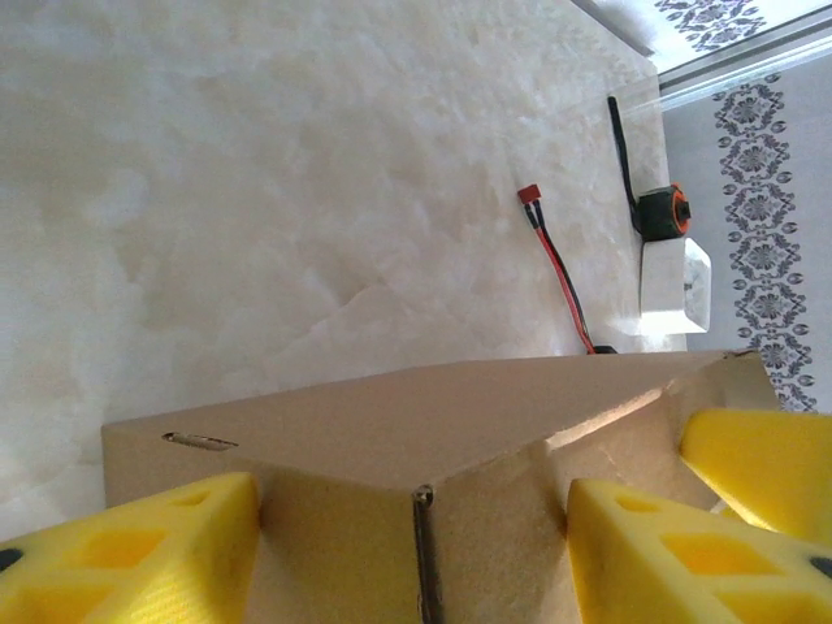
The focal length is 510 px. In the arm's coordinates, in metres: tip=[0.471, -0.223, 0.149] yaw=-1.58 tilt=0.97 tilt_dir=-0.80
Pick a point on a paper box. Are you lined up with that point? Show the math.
Paper box: at (391, 442)
Spot straight below the gripper: (411, 502)
Offset right in the picture ~ 0.001 m
Offset up in the picture ~ 0.010 m
Picture right, in the arm's axes = (cos(yaw), sin(yaw)) = (cos(-1.58), sin(-1.58)) = (-0.009, -1.000)
Picture up, in the arm's axes = (-sin(yaw), cos(yaw)) = (1.000, -0.009)
Move = offset right * picture right + offset up * picture up = 0.001 * (-0.009, -1.000) + 0.010 * (1.000, -0.009) = (0.010, -0.001) m
New position = tip + move = (0.471, -0.223) + (0.010, -0.001) = (0.481, -0.224) m
Distance to move = sqrt(0.010**2 + (-0.001)**2) = 0.010 m
Lined up (within 0.02 m)? 0.010 < 0.02, so yes
